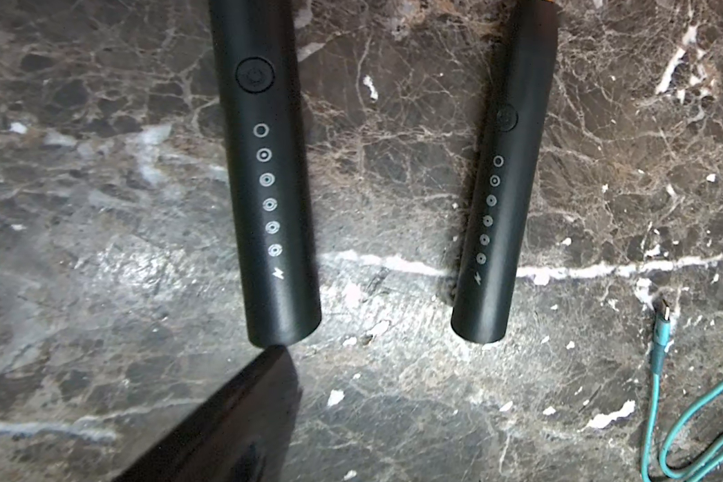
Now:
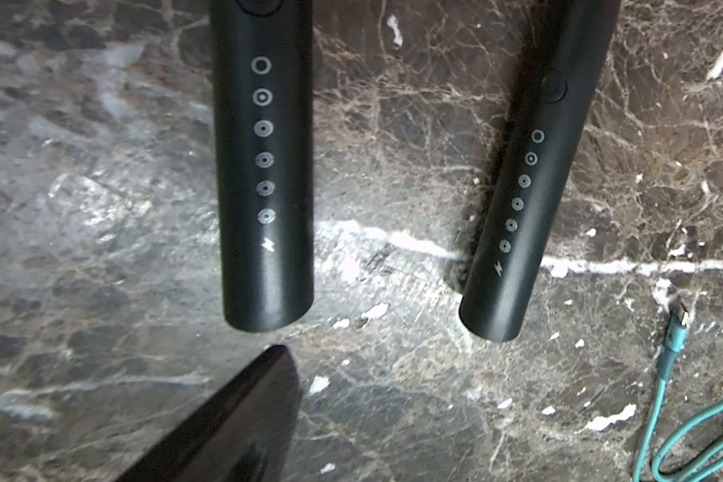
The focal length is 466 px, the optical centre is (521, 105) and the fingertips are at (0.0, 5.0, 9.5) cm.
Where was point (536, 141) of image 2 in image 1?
[497, 165]
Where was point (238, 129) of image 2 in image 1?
[247, 182]
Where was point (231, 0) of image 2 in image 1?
[235, 83]
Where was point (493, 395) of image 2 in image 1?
[494, 398]
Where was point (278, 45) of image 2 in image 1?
[273, 113]
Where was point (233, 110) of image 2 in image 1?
[242, 168]
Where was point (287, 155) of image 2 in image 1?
[288, 199]
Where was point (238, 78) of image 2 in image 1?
[244, 142]
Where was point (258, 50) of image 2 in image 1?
[258, 118]
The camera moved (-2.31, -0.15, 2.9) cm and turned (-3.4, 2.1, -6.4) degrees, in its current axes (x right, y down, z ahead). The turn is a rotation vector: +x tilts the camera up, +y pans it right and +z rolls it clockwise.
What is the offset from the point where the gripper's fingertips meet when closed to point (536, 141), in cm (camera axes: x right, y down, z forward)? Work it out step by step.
Same point in image 1: (497, 165)
Lens distortion: small
Without the rotation = (497, 165) rotated by (3.4, -2.1, 6.4) degrees = (475, 133)
Disparity in x = 475 - 536 = -61 px
Pixels from centre = 475 - 521 = -46 px
Depth = (focal length × move right - pixels from centre × move ahead) / disparity = (466 × (-2.31) - (-46) × 2.9) / (-61) = (-1076.46 - (-133.4)) / (-61) = -943.06 / (-61) = 15.5 cm
Right of the camera = (x - centre x) × depth / focal length = (536 - 521) × 15.5 / 466 = 0.5 cm
Down from the camera = (y - centre y) × depth / focal length = (141 - 105) × 15.5 / 466 = 1.2 cm
From the fingertips = (right, down, depth) - fingertips = (0.5, 1.2, 15.5) - (0.0, 5.0, 9.5) = (0.5, -3.8, 6.0) cm
Between the fingers? no
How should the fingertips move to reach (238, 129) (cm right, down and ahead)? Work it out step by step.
Same point in image 1: (247, 182)
Lens distortion: small
Without the rotation = (247, 182) rotated by (3.4, -2.1, 6.4) degrees = (220, 123)
Disparity in x = 220 - 238 = -18 px
Pixels from centre = 220 - 521 = -301 px
Depth = (focal length × move right - pixels from centre × move ahead) / disparity = (466 × (-2.31) - (-301) × 2.9) / (-18) = (-1076.46 - (-872.9)) / (-18) = -203.56 / (-18) = 11.3 cm
Right of the camera = (x - centre x) × depth / focal length = (238 - 521) × 11.3 / 466 = -6.9 cm
Down from the camera = (y - centre y) × depth / focal length = (129 - 105) × 11.3 / 466 = 0.6 cm
From the fingertips = (right, down, depth) - fingertips = (-6.9, 0.6, 11.3) - (0.0, 5.0, 9.5) = (-6.9, -4.4, 1.8) cm
Between the fingers? no
